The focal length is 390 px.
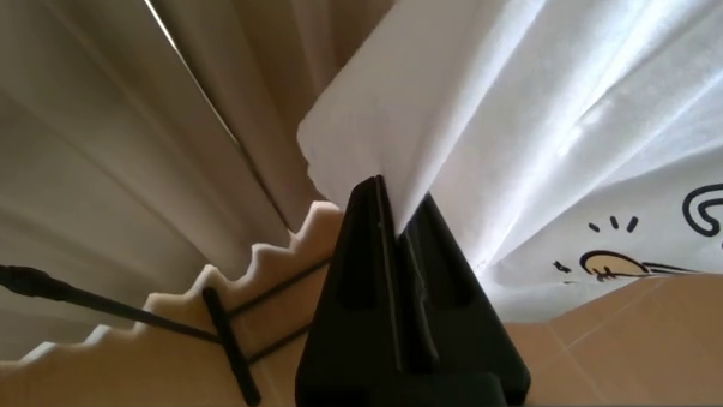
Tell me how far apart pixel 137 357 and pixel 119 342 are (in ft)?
0.278

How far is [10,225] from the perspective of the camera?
73.2cm

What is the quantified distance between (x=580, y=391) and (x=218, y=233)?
3.749 feet

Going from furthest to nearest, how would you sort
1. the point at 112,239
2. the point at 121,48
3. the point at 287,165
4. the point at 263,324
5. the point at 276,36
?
the point at 263,324
the point at 287,165
the point at 112,239
the point at 276,36
the point at 121,48

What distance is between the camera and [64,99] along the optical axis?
60.2 centimetres

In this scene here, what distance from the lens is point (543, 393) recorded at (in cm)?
112.1

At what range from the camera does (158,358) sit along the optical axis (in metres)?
1.245

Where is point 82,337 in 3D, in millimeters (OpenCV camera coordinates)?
(-911, 439, 1260)

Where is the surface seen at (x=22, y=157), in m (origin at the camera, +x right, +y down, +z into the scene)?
(-0.561, -0.075, 0.641)

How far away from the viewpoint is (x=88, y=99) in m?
0.626

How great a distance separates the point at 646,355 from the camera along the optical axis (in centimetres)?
115.8

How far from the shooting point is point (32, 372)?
1245 mm

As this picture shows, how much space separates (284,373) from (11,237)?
778mm

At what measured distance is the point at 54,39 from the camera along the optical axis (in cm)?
53.9

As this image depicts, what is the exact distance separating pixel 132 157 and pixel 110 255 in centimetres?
33.4

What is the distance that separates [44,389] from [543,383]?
1537mm

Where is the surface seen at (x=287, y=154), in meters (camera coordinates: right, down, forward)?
(-0.195, -0.129, 1.031)

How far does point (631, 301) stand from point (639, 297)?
33 millimetres

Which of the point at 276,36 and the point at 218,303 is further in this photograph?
the point at 218,303

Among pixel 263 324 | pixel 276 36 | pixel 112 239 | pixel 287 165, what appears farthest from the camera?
pixel 263 324

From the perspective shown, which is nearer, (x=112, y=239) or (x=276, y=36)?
(x=276, y=36)

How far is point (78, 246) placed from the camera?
0.869 meters

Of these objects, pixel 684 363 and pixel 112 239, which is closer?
pixel 112 239
